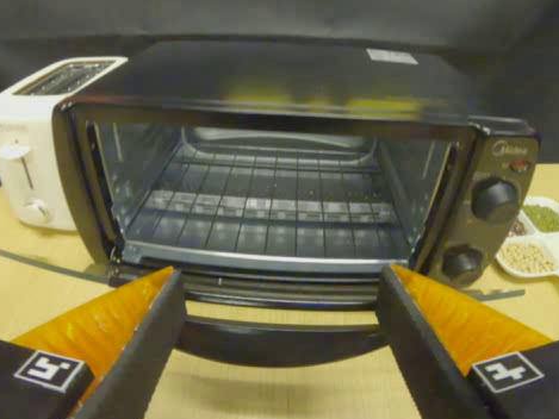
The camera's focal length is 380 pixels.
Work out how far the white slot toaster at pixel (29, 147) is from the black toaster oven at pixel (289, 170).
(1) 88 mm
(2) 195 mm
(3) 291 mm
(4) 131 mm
(3)
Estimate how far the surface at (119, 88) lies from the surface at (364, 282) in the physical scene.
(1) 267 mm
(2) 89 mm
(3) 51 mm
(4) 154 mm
(1)
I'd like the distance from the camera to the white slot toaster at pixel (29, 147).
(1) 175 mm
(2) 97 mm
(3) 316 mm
(3)
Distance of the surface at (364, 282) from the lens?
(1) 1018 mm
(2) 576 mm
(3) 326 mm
(3)
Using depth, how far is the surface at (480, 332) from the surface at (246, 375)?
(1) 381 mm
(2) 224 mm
(2)
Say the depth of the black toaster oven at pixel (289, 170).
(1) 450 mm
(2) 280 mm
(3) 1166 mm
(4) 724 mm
(1)
